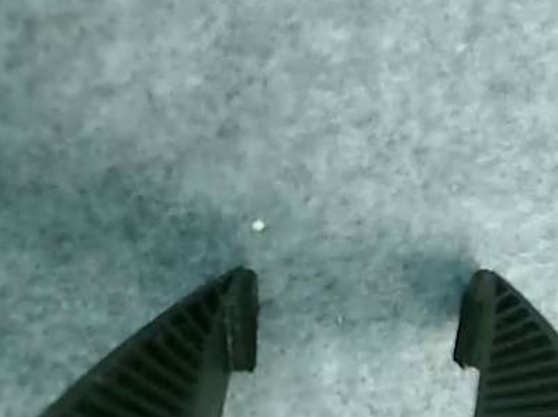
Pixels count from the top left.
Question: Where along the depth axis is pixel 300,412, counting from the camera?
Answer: About 12.4 cm from the camera.

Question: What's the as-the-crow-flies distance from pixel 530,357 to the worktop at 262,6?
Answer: I get 7.1 cm.

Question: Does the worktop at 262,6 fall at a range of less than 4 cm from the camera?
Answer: No

